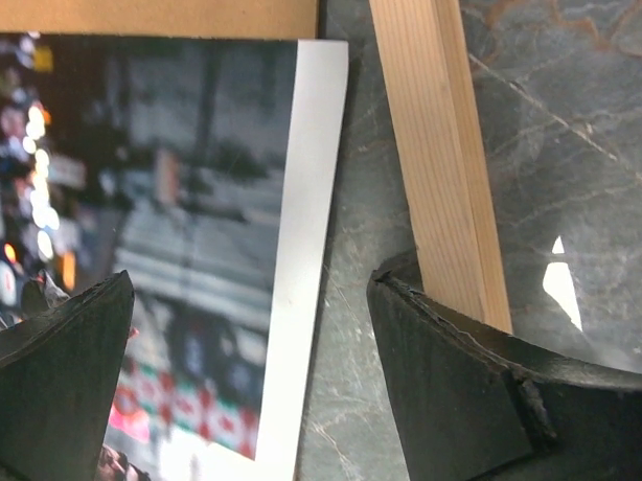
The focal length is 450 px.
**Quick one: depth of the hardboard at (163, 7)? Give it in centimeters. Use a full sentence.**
As far as I can tell, the hardboard at (163, 7) is 16.4 cm from the camera.

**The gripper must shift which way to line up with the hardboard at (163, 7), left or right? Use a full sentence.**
In the photo, the hardboard at (163, 7) is found to the left of the gripper.

